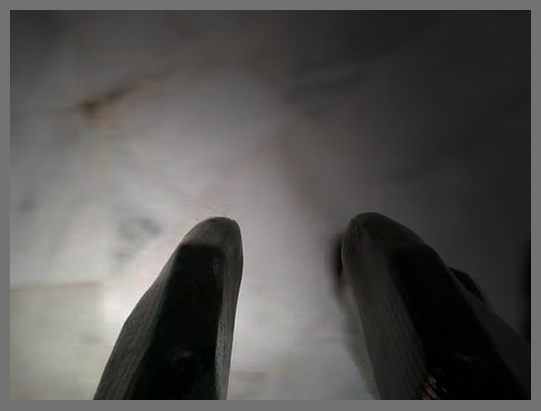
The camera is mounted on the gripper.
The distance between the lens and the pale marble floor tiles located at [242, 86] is 81.7 cm.
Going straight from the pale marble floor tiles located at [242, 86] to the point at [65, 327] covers 63.1 cm.
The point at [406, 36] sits 84.2 cm from the camera.
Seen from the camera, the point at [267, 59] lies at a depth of 82.2 cm.
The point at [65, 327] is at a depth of 84.5 cm.
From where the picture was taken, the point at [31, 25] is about 87.0 cm away.
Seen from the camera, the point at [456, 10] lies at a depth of 84.8 cm.
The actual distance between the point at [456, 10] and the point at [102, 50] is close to 75.5 cm.
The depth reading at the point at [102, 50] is 84.5 cm.
